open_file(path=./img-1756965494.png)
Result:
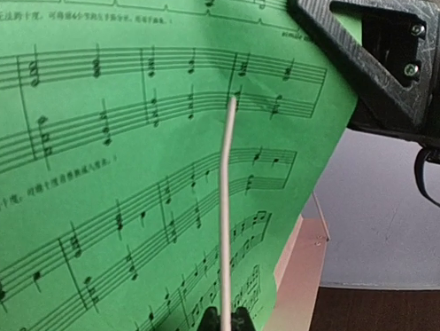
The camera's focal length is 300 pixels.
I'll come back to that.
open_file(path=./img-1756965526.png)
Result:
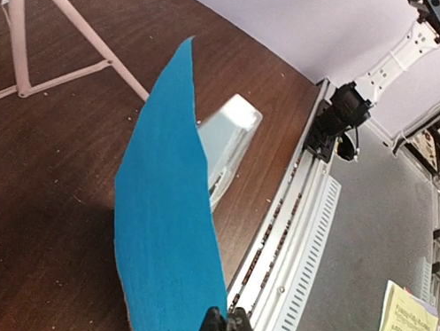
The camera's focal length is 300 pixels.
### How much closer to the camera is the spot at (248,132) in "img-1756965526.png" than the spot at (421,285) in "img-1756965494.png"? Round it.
36 centimeters.

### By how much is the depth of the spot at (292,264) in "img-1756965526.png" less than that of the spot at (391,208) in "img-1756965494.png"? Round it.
22 centimeters.

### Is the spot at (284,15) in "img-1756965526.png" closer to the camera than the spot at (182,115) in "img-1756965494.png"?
No.

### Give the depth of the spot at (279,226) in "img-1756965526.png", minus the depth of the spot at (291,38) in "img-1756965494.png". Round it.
39 centimeters.

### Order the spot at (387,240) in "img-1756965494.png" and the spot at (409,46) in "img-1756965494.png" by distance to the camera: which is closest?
The spot at (409,46) in "img-1756965494.png".

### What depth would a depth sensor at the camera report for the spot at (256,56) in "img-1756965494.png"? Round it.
Approx. 10 centimeters.

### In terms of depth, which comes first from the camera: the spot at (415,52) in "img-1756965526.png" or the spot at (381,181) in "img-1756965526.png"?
The spot at (415,52) in "img-1756965526.png".

